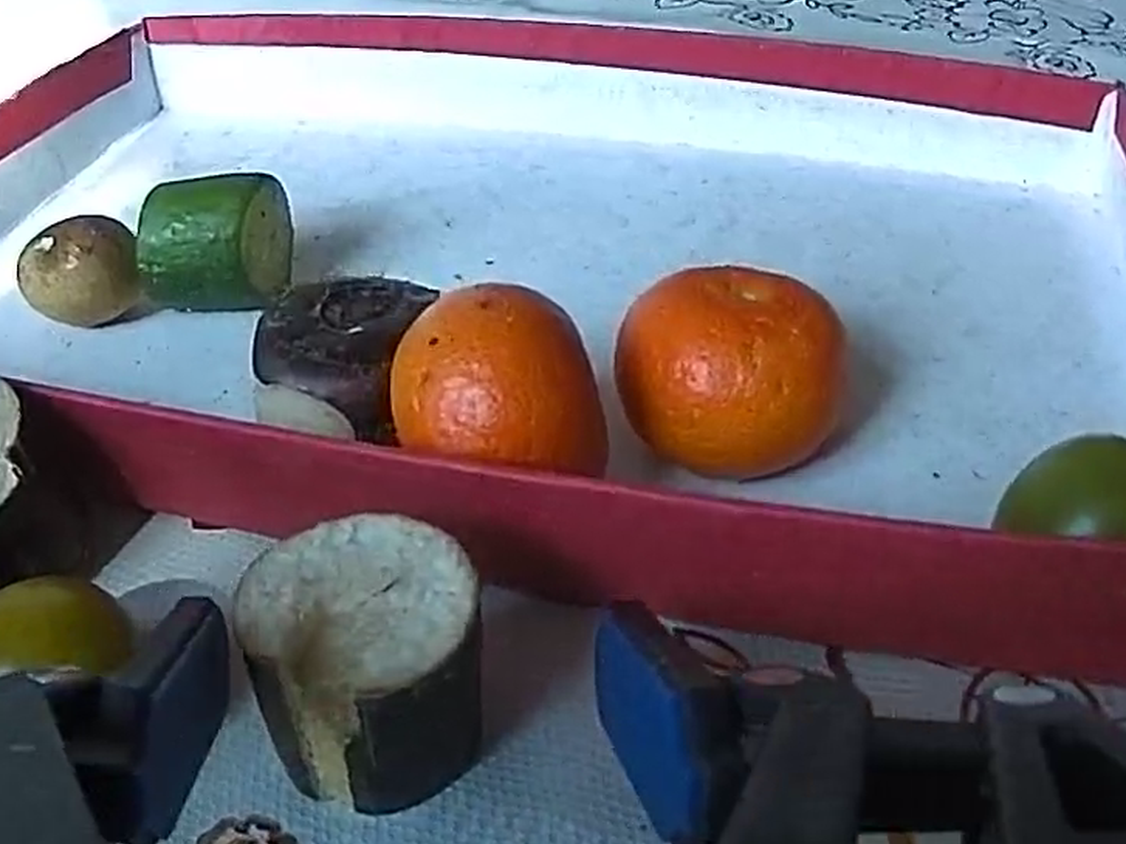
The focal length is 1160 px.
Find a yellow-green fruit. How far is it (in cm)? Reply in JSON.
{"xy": [36, 632], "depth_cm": 16.0}
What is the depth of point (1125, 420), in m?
0.209
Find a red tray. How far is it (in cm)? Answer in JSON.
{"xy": [830, 601], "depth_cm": 16.7}
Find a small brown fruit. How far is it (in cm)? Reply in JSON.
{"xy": [82, 271], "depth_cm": 26.4}
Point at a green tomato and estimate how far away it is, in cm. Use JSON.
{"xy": [1094, 488], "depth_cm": 15.7}
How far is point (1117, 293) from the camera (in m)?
0.245
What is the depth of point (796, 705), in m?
0.088
